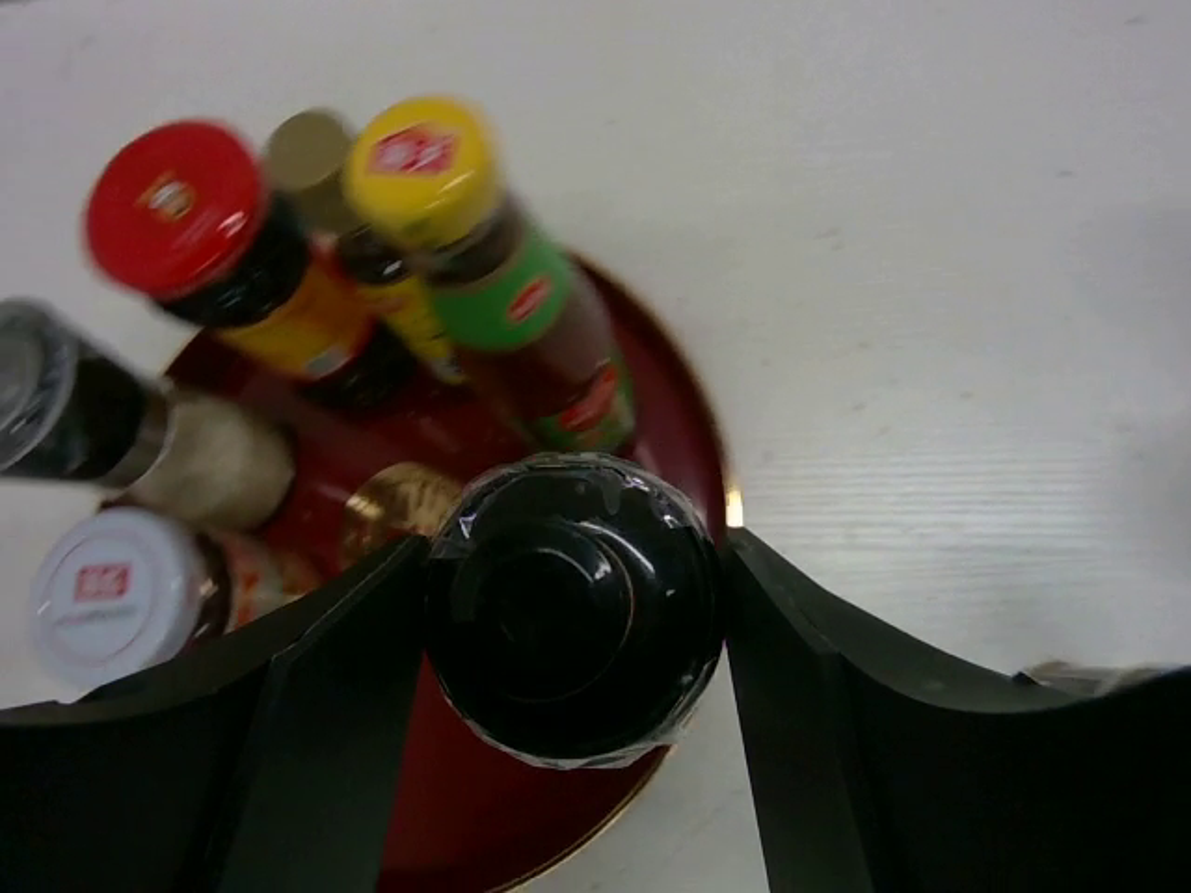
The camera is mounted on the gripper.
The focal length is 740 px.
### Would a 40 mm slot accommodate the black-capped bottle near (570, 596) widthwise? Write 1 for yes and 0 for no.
0

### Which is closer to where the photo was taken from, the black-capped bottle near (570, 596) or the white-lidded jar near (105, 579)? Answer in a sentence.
It's the black-capped bottle.

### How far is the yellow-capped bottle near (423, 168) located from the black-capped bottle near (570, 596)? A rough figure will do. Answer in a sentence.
The distance is about 96 mm.

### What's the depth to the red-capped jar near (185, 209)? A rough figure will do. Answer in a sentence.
I'd say 238 mm.

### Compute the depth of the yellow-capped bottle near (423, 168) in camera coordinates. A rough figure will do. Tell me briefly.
Looks like 156 mm.

